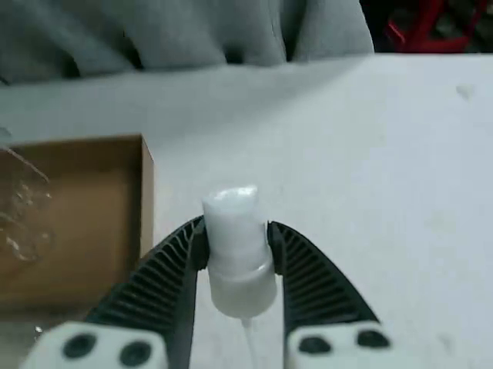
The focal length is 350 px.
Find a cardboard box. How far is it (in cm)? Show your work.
Position in the image: (98, 214)
Edges: (76, 141), (76, 308)
Span in pixels = 308 - 141 = 167 px
Physical span ≈ 15.6 cm
Distance = focal length × physical span / span in pixels = 350 × 15.6 / 167 = 32.7 cm
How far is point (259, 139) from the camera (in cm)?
39.6
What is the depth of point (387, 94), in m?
0.437
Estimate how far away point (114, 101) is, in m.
0.426
